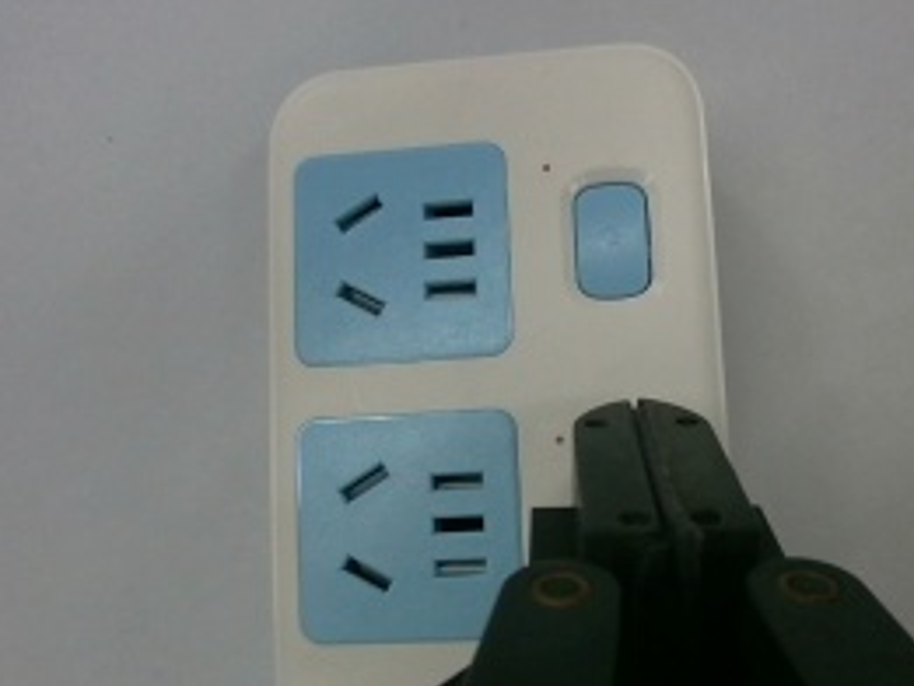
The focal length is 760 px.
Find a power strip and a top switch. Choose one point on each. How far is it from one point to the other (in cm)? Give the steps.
Power strip: at (495, 295), depth ≈ 11.6 cm
Top switch: at (614, 232), depth ≈ 11.6 cm
Difference across the image ≈ 2.1 cm
Depth difference = 11.6 − 11.6 = 0.0 cm
Total distance = √(difference across the image² + depth difference²) = √(2.1² + 0.0²) = 2.1 cm
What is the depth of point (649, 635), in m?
0.08
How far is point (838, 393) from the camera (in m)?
0.14
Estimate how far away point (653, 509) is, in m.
0.08
